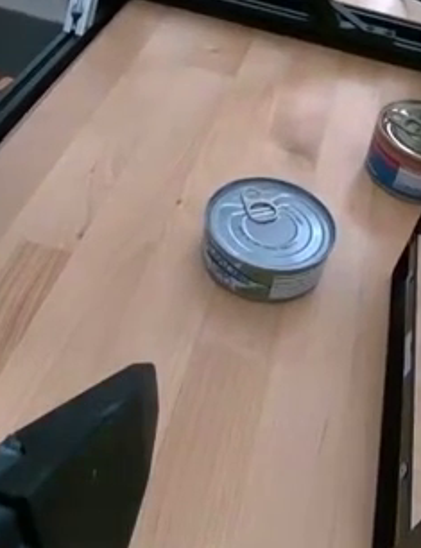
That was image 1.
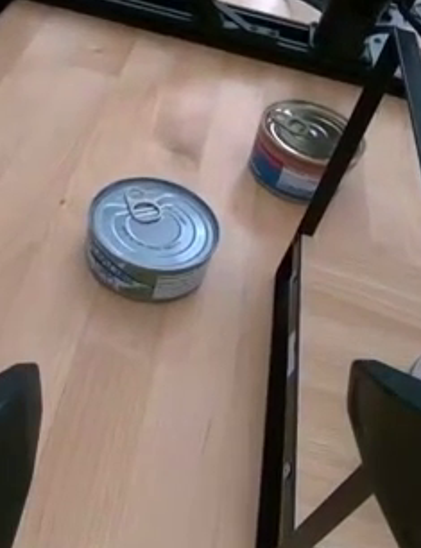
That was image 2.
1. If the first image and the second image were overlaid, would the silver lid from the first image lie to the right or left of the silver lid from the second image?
right
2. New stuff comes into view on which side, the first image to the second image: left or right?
right
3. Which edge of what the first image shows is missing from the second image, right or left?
left
